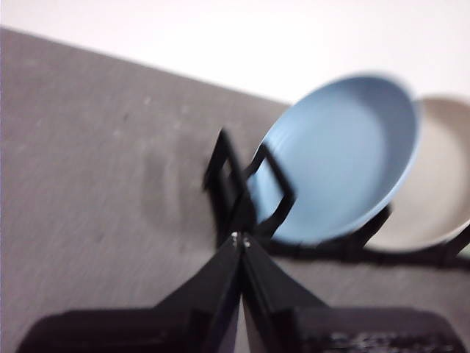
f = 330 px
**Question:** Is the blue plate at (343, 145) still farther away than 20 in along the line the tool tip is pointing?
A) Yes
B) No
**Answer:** B

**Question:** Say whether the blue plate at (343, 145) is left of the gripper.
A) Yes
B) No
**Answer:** B

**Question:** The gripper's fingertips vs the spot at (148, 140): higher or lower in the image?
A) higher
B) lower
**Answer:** B

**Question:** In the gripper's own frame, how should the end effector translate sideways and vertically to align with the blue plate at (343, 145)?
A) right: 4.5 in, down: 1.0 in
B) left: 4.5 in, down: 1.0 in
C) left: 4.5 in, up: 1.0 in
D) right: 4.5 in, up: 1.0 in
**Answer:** A

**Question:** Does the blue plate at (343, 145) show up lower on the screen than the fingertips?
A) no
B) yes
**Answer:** A

